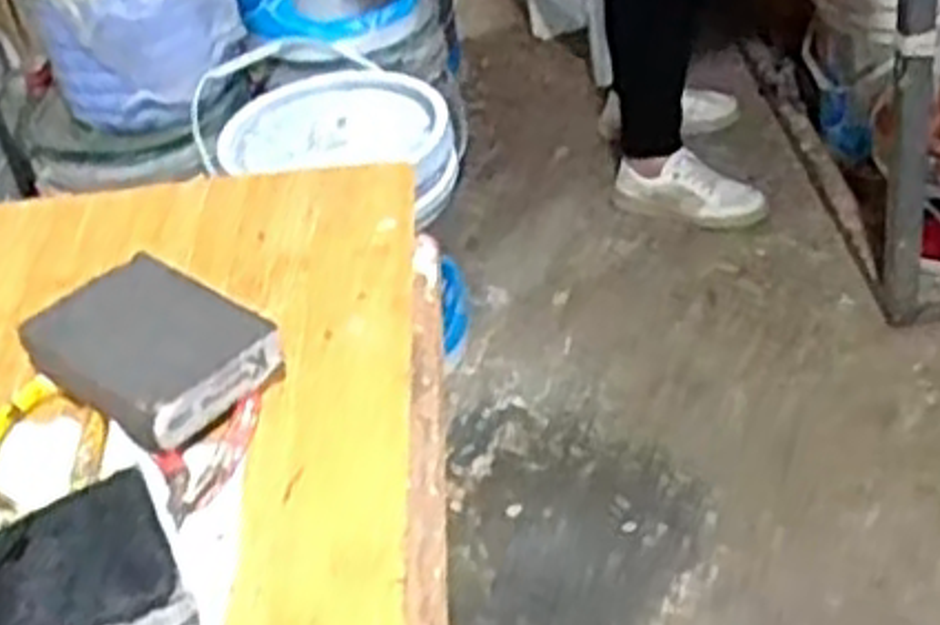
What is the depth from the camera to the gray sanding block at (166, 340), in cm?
56.8
